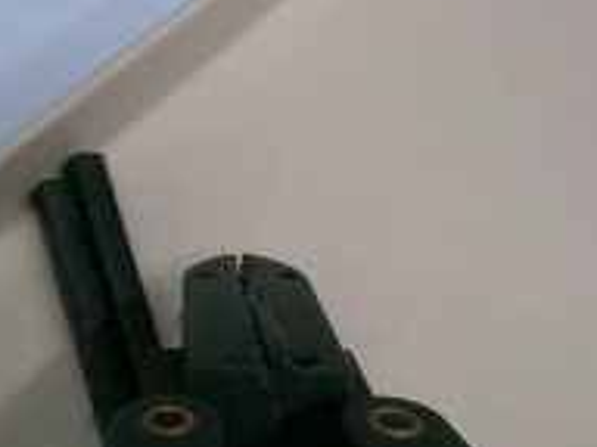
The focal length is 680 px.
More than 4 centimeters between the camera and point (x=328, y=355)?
yes
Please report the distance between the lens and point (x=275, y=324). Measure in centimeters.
8.5
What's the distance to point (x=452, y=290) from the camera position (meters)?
0.137
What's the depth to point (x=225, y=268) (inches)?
4.0
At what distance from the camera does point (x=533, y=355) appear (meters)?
0.135
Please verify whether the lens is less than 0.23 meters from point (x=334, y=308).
yes
